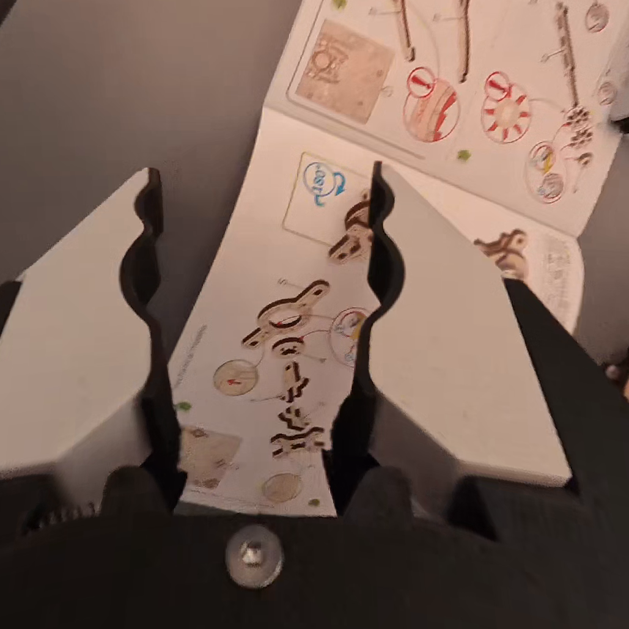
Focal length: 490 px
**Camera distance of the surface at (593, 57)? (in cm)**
About 18.4 cm from the camera.

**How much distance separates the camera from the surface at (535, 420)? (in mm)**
That's 75 mm.

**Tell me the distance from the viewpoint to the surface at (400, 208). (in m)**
The surface at (400, 208) sits about 0.111 m away.

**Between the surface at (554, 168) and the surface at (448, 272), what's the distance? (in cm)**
It's about 13.2 cm.

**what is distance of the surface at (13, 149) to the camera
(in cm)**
Somewhere near 13.6 cm.

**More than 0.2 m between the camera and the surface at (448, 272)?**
no

